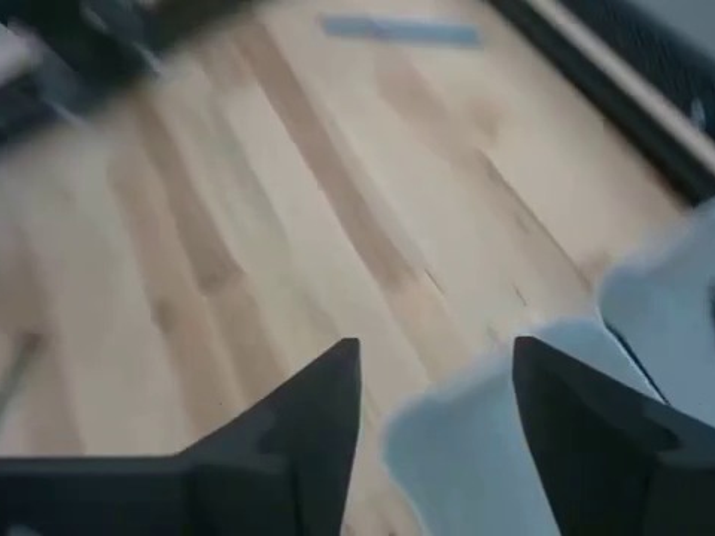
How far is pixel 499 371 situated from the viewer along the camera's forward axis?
0.887 ft

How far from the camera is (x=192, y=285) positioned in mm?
420

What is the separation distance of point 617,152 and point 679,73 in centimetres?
44.4

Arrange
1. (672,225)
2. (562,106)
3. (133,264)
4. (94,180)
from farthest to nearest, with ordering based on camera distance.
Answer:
1. (94,180)
2. (133,264)
3. (562,106)
4. (672,225)

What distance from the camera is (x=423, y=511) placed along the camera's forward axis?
1.010ft

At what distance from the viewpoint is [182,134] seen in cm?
48.8

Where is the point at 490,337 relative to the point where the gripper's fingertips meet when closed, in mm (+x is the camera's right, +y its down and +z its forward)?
(77, 30, 230)

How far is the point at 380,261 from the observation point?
0.382 metres

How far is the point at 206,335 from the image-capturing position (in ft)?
1.307

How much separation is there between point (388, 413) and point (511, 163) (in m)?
0.219

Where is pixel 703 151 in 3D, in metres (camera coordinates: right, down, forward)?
(0.252, -0.085, 0.333)

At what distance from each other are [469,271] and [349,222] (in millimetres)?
109

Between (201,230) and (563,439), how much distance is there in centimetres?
40.4

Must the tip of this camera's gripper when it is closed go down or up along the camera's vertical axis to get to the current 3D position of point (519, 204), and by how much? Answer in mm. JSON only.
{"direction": "up", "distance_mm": 68}

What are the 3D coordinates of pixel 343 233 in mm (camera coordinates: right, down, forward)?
(-11, -29, 401)

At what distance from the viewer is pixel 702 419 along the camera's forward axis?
0.929ft

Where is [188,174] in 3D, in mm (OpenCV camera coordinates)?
(-159, -88, 467)

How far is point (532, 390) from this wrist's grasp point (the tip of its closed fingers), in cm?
2.4

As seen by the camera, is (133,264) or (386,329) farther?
(133,264)

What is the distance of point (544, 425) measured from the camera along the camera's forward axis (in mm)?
85

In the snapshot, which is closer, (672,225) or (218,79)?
(672,225)

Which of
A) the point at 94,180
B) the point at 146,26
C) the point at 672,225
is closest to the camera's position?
the point at 672,225

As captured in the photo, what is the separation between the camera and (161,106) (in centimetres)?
51.1

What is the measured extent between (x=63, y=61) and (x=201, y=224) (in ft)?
0.852

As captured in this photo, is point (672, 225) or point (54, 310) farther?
point (54, 310)

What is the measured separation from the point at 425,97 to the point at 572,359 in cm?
38.2

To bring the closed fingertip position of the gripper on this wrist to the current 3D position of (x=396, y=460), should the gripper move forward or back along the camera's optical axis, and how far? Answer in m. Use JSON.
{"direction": "forward", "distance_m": 0.213}
